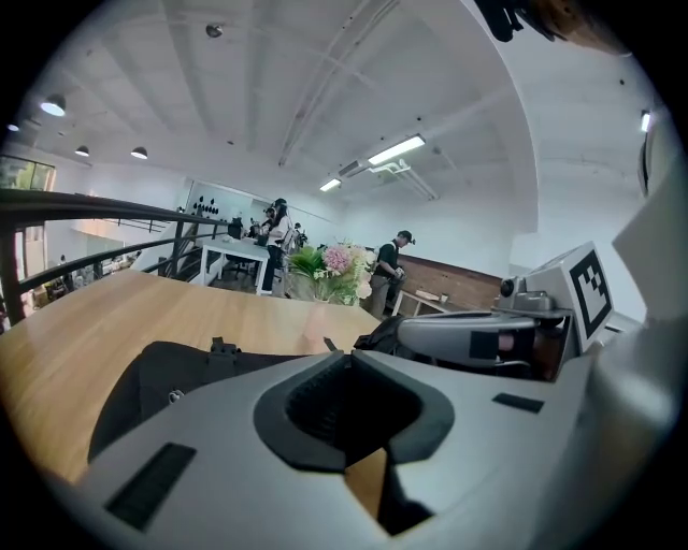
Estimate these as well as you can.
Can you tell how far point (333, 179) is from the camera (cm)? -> Around 405 centimeters
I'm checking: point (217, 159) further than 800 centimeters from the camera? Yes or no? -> No
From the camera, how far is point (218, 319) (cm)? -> Around 39 centimeters
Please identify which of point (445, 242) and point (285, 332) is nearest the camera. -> Point (285, 332)
